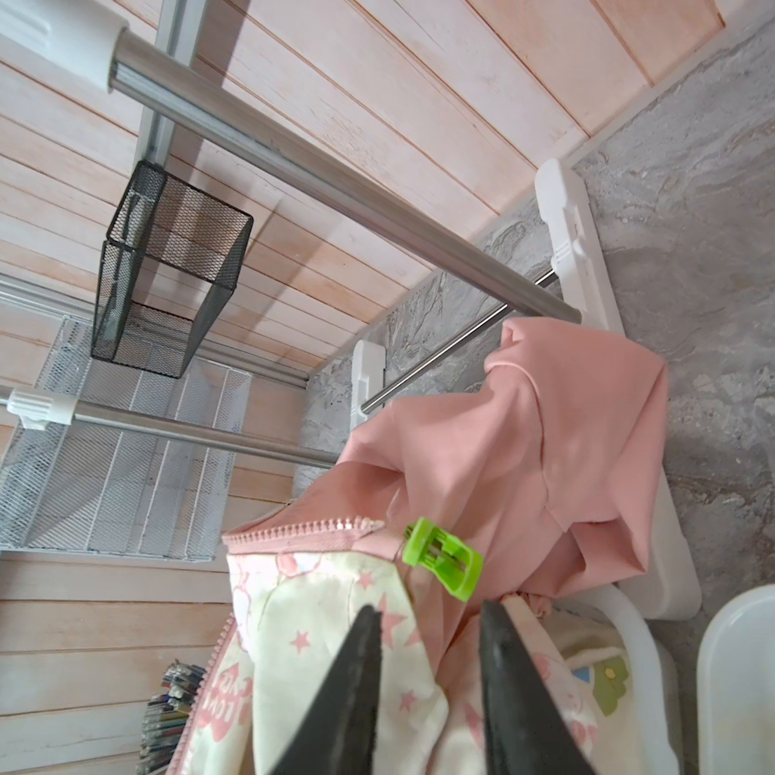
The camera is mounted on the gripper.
- In 3D, how far are the fingertips from the pink fabric jacket @ (526, 464) (centimetres)? Leave out the unit.
= 9.5
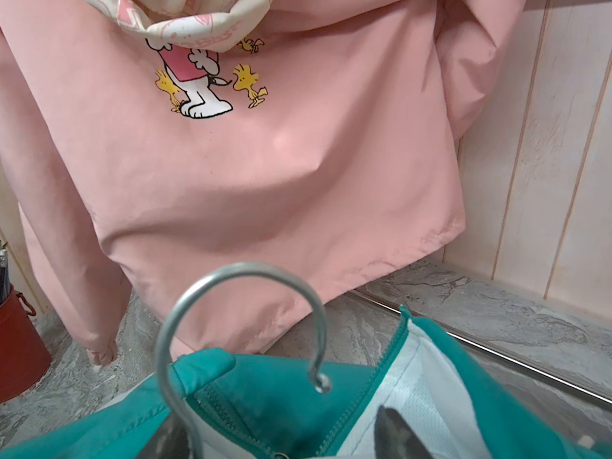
- In 3D, how far are the fingertips from the pink jacket @ (184, 161) (centimetres)? Leave out the unit.
= 21.7
